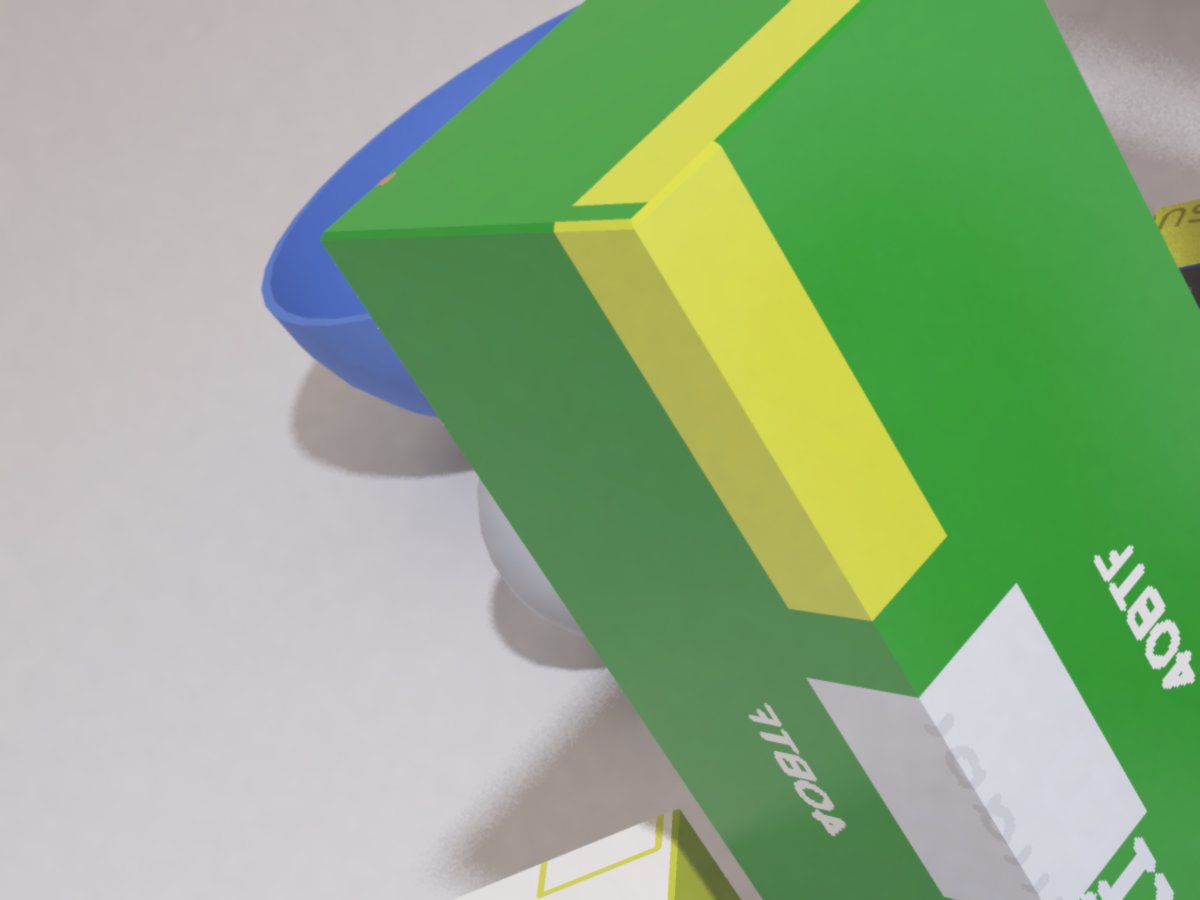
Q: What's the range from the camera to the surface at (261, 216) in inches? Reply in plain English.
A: Relative to the camera, the surface at (261, 216) sits at a depth of 41.5 inches.
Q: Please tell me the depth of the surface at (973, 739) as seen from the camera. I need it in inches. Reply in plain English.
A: The estimated depth of the surface at (973, 739) from the camera is 12.2 inches.
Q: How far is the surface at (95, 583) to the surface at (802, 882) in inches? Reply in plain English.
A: In the real scene, the surface at (95, 583) and the surface at (802, 882) are separated by 19.4 inches, point to point.
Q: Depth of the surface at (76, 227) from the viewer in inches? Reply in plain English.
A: The surface at (76, 227) appears at a camera distance of 47.0 inches.
